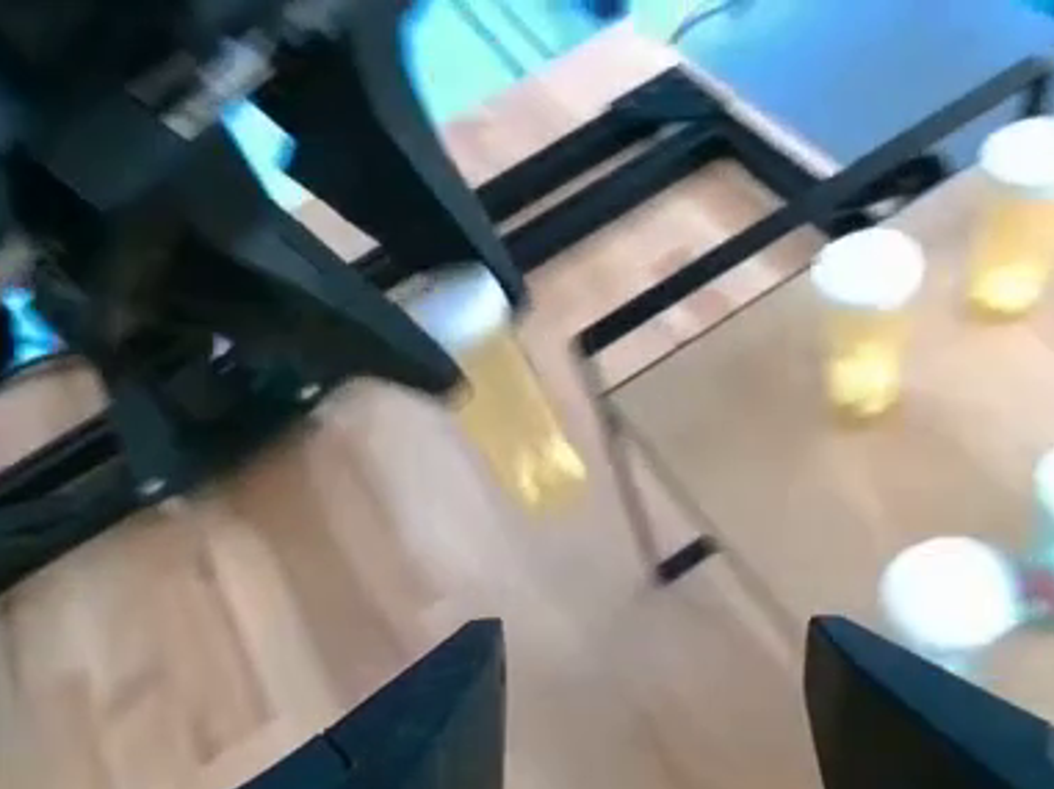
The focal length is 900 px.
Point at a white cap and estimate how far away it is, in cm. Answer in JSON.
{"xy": [872, 264], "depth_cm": 25.2}
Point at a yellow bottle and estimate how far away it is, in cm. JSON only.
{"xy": [1038, 150], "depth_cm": 25.9}
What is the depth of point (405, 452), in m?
0.52
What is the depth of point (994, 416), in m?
0.29
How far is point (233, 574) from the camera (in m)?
0.50
